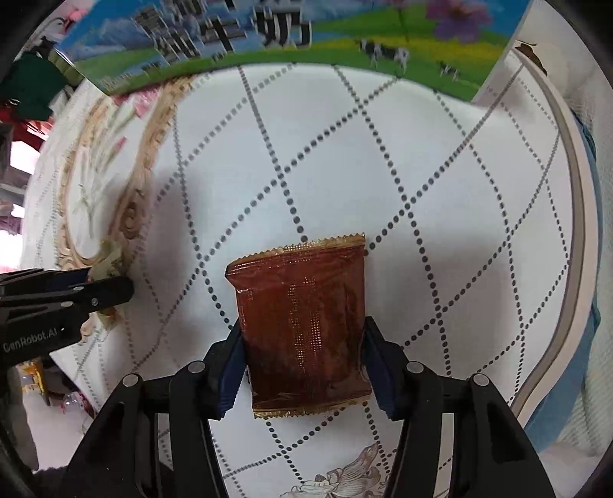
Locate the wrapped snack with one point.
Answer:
(107,261)

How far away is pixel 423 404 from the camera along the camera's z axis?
5.4cm

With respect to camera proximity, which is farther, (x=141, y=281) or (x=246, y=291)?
(x=141, y=281)

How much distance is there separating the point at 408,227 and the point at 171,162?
0.132 metres

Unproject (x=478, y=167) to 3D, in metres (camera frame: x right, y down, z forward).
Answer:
(0.088, -0.047, 0.089)

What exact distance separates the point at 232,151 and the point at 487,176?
0.433ft

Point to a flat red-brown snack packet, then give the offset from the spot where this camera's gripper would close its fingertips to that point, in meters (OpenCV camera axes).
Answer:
(302, 321), offset (-0.002, -0.011, -0.033)

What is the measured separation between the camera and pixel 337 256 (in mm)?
98

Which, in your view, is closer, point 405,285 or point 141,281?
point 405,285

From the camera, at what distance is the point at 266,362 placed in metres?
0.096

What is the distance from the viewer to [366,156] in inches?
3.89

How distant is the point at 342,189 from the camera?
10.0 cm

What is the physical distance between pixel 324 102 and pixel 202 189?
78 mm

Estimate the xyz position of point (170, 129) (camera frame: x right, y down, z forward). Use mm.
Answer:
(-87, -85, 118)

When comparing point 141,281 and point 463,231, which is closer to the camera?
point 463,231

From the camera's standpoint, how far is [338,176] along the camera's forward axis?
100mm

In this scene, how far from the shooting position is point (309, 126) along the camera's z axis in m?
0.103

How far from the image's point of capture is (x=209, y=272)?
10.9 cm
